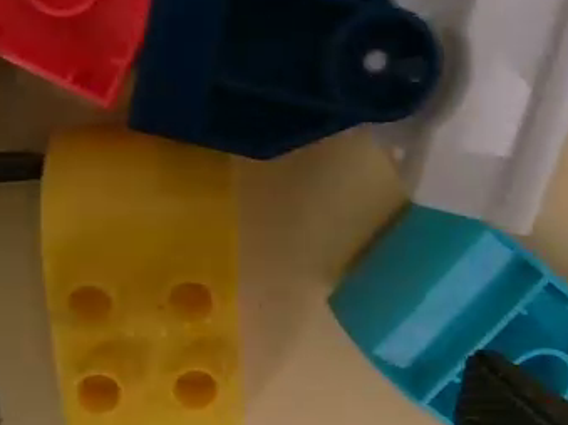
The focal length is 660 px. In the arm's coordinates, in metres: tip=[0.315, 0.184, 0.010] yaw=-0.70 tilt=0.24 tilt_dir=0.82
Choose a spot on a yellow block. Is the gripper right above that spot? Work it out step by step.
Yellow block: at (146, 298)
Where the gripper would land: (227, 339)
Offset right in the image ≈ -0.013 m
Offset up in the image ≈ 0.008 m
Image right, in the arm's axes = (cos(yaw), sin(yaw)) = (cos(-0.70), sin(-0.70)) = (0.765, -0.644)
Image up, in the arm's axes = (-sin(yaw), cos(yaw)) = (0.644, 0.765)
Move = offset right × image right + offset up × image up = -0.013 × (0.765, -0.644) + 0.008 × (0.644, 0.765) = (-0.005, 0.014) m
Target = tip + move = (0.315, 0.184) + (-0.005, 0.014) = (0.310, 0.198) m
Length of the move = √((-0.005)² + 0.014²) = 0.015 m
Lined up (within 0.02 m)? 0.015 < 0.02, so yes
